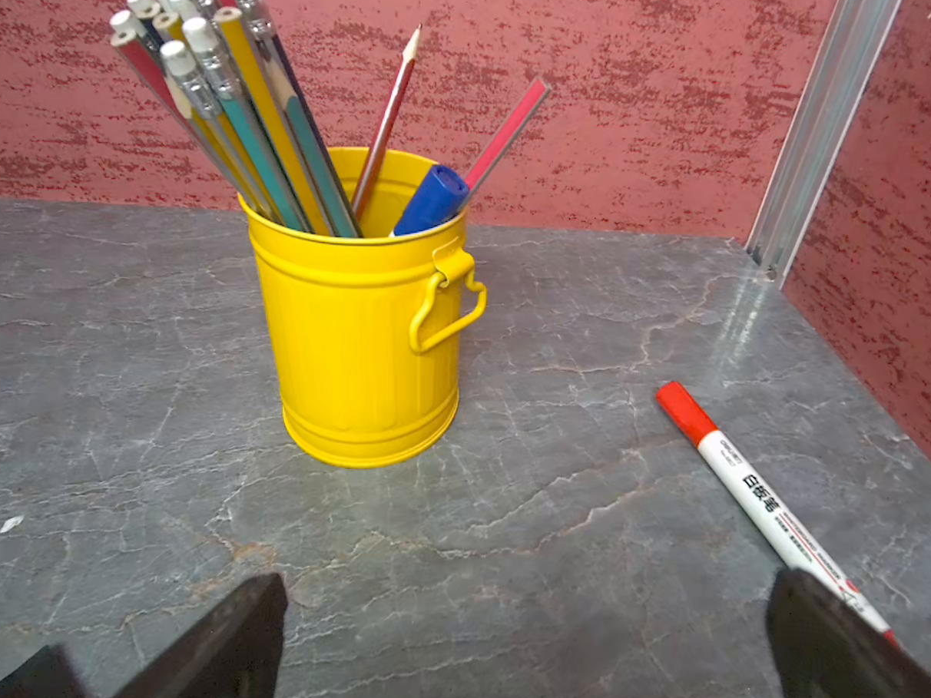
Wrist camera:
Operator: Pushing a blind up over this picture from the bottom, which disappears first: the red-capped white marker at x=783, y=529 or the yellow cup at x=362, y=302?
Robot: The red-capped white marker
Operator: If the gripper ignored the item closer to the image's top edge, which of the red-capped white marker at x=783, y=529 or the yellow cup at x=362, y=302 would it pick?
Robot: The red-capped white marker
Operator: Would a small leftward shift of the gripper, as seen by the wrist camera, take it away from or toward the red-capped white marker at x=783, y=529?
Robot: Away from
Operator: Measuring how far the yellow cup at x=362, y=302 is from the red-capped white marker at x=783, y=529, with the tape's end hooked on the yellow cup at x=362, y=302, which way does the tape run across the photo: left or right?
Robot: Right
